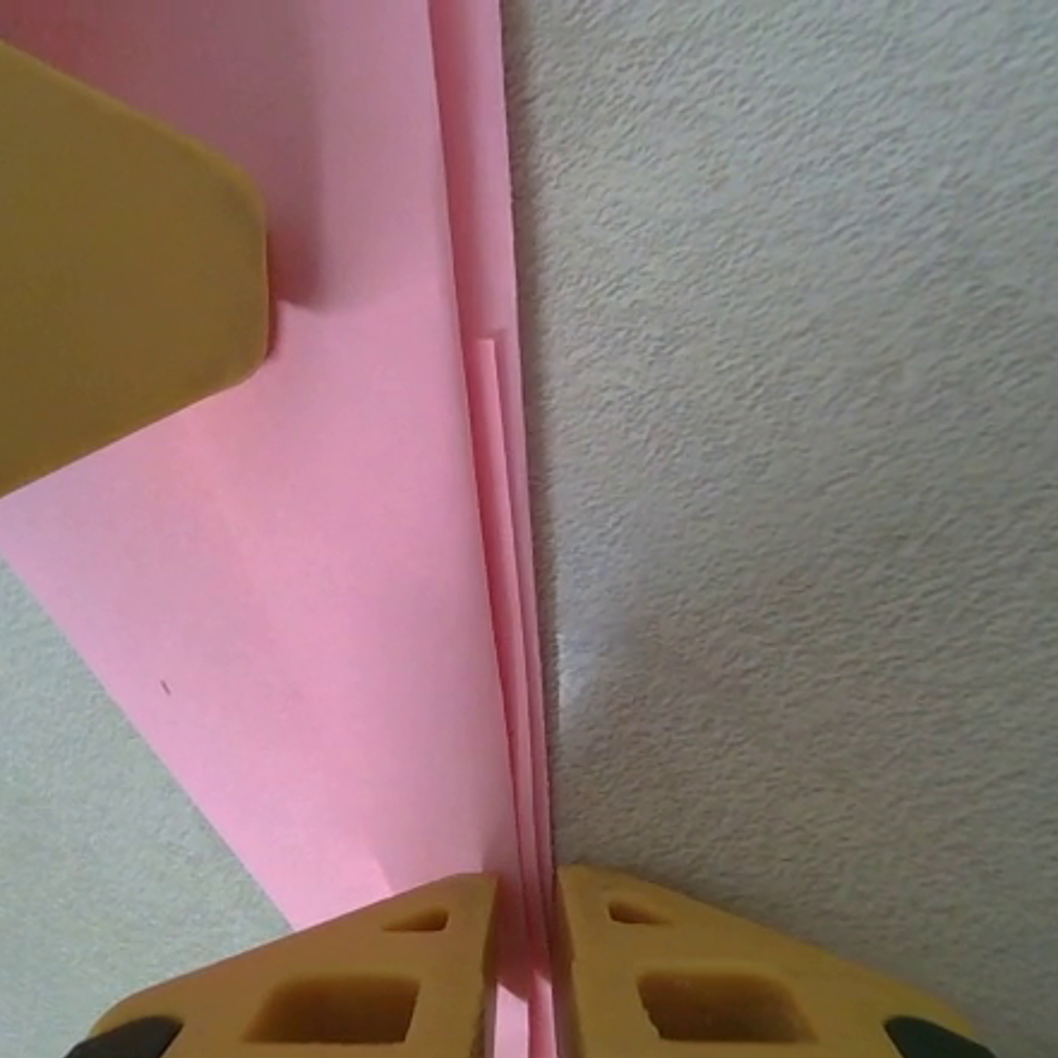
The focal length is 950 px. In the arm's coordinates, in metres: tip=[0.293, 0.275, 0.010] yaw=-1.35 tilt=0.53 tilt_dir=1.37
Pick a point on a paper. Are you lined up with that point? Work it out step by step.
Paper: at (289, 574)
Going straight down, the gripper lands at: (534, 910)
Gap right in the picture: about -0.026 m
Gap up in the picture: about 0.032 m
Picture right, in the arm's axes = (cos(yaw), sin(yaw)) = (cos(-1.35), sin(-1.35)) = (0.219, -0.976)
Picture up, in the arm's axes = (-sin(yaw), cos(yaw)) = (0.976, 0.219)
Move = gap right * picture right + gap up * picture up = -0.026 * (0.219, -0.976) + 0.032 * (0.976, 0.219) = (0.026, 0.032) m
New position = tip + move = (0.293, 0.275) + (0.026, 0.032) = (0.319, 0.307) m
Distance to move = sqrt(0.026^2 + 0.032^2) = 0.041 m
Lined up (within 0.02 m)? 0.041 >= 0.02, so no
